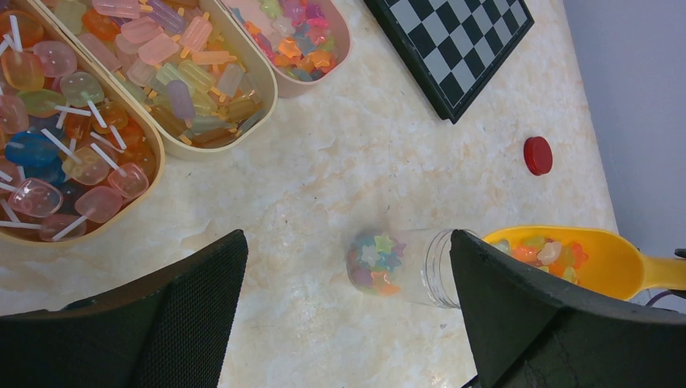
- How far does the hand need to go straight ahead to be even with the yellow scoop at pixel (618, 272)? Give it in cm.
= 4.0
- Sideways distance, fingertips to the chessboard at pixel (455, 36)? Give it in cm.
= 14.2 to the right
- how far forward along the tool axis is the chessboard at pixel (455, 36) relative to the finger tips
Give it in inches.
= 14.9
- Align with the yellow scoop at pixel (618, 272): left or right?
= right
